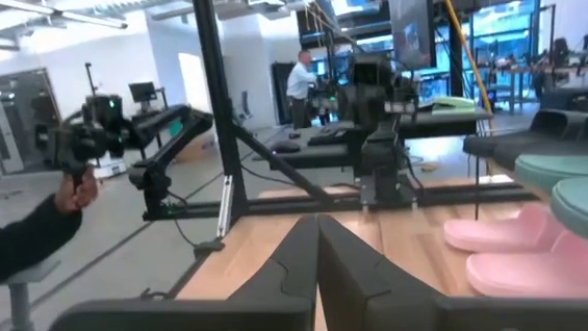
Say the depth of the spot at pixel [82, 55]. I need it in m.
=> 4.74m.
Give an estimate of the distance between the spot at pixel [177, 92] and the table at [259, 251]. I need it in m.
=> 4.93m.
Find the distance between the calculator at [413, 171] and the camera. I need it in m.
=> Not in view.
